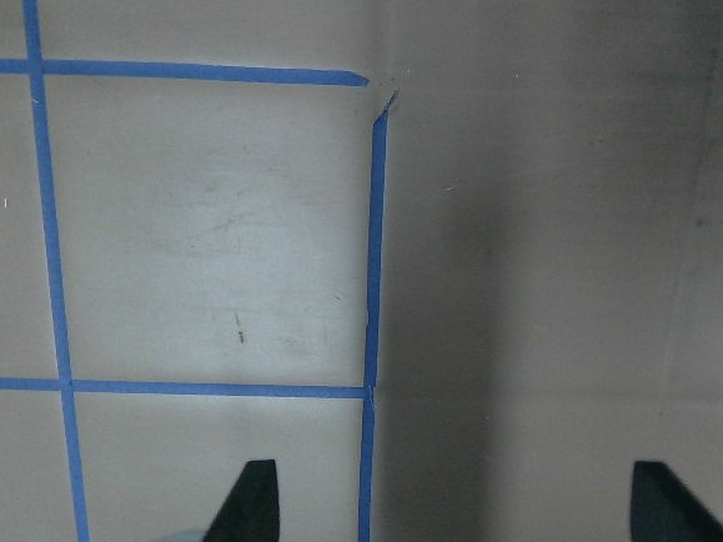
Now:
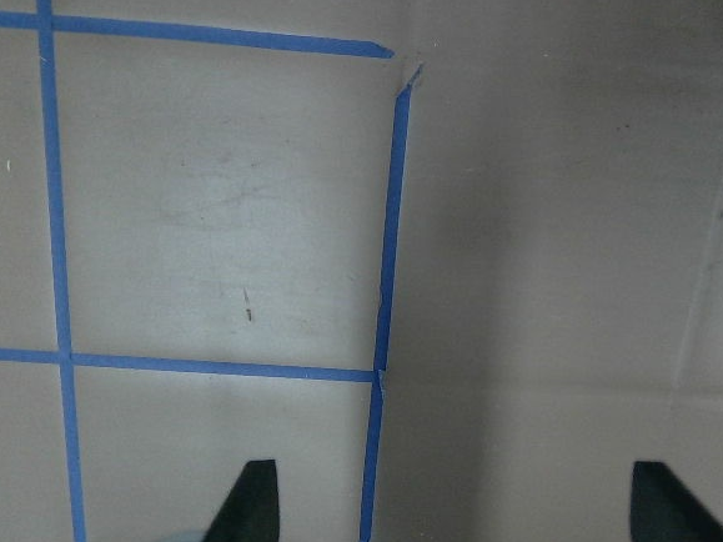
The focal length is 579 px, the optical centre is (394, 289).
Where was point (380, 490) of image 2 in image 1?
[376, 504]
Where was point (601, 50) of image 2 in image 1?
[570, 69]
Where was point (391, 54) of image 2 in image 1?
[366, 82]
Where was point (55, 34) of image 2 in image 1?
[45, 77]
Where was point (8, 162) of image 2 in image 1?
[5, 200]
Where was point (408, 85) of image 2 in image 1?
[385, 110]
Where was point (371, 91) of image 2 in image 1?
[349, 118]
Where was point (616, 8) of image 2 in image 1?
[583, 27]
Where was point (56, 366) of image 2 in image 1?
[58, 393]
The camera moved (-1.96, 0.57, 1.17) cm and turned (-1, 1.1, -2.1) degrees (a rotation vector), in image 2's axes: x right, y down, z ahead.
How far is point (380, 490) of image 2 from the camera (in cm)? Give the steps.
Same point in image 1: (376, 504)
Lens distortion: small
With the camera's turn undone = (376, 504) rotated by (1, -1.1, 2.1) degrees = (357, 492)
Disparity in x = 357 - 380 = -23 px
Pixels from centre = 357 - 394 = -37 px
Depth = (focal length · move right - pixels from centre · move ahead) / disparity = (579 · (-1.96) - (-37) · 1.17) / (-23) = (-1134.84 - (-43.29)) / (-23) = -1091.55 / (-23) = 47.5 cm
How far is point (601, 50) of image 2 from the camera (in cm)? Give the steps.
Same point in image 1: (570, 69)
Lens distortion: small
With the camera's turn undone = (570, 69) rotated by (1, -1.1, 2.1) degrees = (567, 65)
Disparity in x = 567 - 601 = -34 px
Pixels from centre = 567 - 394 = 173 px
Depth = (focal length · move right - pixels from centre · move ahead) / disparity = (579 · (-1.96) - 173 · 1.17) / (-34) = (-1134.84 - 202.41) / (-34) = -1337.25 / (-34) = 39.3 cm
